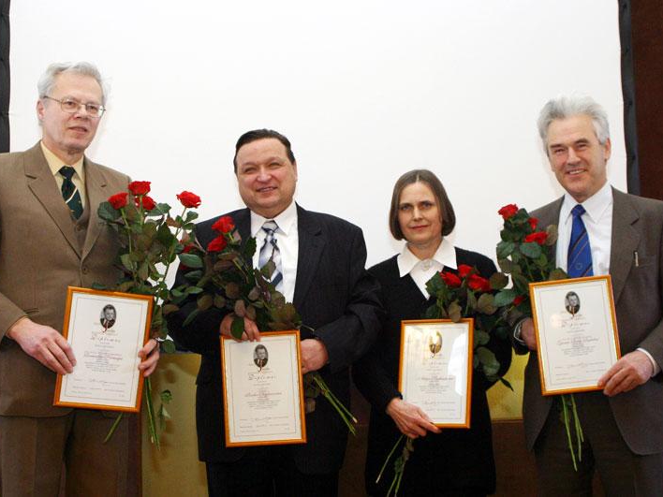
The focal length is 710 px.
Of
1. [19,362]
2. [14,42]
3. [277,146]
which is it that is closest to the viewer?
[19,362]

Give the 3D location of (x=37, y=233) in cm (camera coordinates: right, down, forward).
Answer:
(-95, -5, 226)

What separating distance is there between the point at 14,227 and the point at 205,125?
1288 mm

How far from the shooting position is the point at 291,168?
105 inches

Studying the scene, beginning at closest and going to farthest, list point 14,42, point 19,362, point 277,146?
point 19,362 < point 277,146 < point 14,42

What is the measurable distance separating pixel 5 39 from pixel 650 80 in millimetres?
3167

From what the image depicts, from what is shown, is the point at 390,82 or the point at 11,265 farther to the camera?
the point at 390,82

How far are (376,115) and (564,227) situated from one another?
1197mm

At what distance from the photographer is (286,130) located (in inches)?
133

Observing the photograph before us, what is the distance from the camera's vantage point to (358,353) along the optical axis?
96.5 inches

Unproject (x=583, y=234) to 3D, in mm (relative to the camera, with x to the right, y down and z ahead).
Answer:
(881, -49, 2482)

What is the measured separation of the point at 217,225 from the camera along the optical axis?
231 cm

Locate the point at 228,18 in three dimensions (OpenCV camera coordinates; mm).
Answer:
(-496, -1104, 3371)

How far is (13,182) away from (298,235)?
39.2 inches

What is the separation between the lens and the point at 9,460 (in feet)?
7.06

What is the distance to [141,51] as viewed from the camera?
335cm

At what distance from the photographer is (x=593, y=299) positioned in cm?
229

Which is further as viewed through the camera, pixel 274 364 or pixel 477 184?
pixel 477 184

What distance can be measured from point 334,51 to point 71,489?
2.24 metres

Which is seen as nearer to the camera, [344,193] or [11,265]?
[11,265]

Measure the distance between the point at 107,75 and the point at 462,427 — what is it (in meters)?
2.28

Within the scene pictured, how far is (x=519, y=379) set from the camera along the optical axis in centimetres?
341

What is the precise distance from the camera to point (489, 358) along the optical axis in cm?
247
